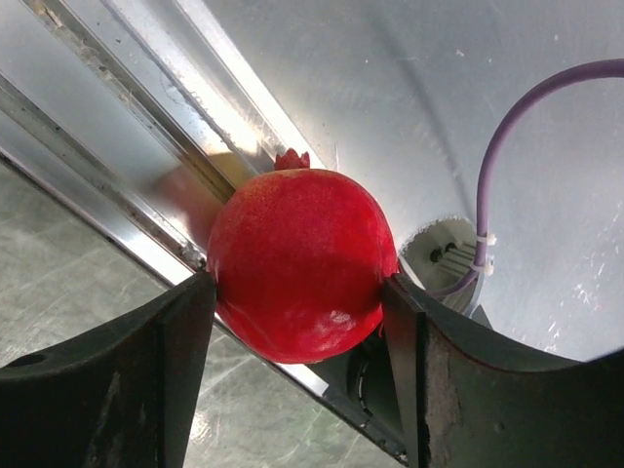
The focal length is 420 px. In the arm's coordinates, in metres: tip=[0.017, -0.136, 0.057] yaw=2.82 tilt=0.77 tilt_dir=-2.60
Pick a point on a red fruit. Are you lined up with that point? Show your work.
Red fruit: at (301, 246)
Where the gripper would land if lowered straight down: (238, 242)
Gap right in the image ≈ -0.003 m
Gap up in the image ≈ 0.018 m
Image right, in the arm's axes = (cos(yaw), sin(yaw)) = (cos(2.82), sin(2.82)) = (-0.949, 0.316)
Image up, in the arm's axes = (-sin(yaw), cos(yaw)) = (-0.316, -0.949)
Move = gap right × image right + gap up × image up = -0.003 × (-0.949, 0.316) + 0.018 × (-0.316, -0.949) = (-0.003, -0.018) m
Target = tip + move = (0.017, -0.136) + (-0.003, -0.018) = (0.014, -0.154) m
Distance to move = √((-0.003)² + (-0.018)²) = 0.018 m
Lined up (within 0.02 m)? 0.018 < 0.02, so yes
